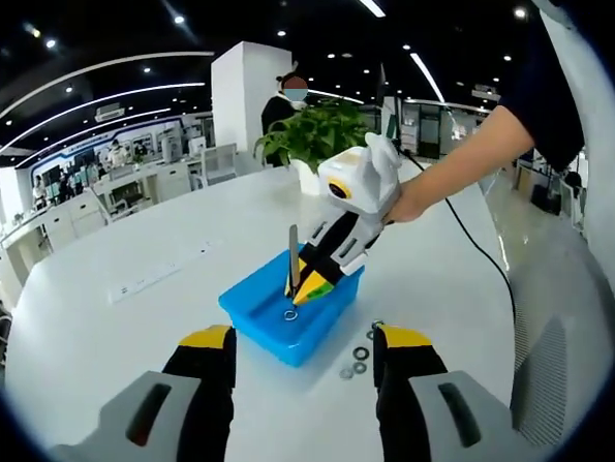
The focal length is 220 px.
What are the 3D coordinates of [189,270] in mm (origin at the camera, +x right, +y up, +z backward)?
(-228, -77, -375)

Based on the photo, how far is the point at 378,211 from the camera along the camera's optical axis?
20.8 centimetres

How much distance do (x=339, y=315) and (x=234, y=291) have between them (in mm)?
140

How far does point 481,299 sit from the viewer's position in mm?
260

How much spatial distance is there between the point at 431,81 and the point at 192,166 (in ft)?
17.461

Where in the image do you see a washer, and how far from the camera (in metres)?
[289,313], 0.281 metres

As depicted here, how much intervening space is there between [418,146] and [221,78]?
5066mm

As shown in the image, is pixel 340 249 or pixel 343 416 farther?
pixel 340 249

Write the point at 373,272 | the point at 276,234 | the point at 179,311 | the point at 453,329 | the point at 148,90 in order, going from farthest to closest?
the point at 148,90 → the point at 276,234 → the point at 373,272 → the point at 179,311 → the point at 453,329

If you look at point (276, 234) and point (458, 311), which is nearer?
point (458, 311)

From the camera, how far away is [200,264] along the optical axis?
15.49 inches

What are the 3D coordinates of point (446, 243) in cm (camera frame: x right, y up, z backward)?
(31.4, -2.8, -42.4)

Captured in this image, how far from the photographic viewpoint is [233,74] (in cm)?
256.4

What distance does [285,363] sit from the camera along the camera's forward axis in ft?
0.684

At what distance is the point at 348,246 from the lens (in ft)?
0.765

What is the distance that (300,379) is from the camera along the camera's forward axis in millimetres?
192

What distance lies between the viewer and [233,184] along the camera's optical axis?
3.280 ft

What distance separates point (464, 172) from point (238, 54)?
3.571 m
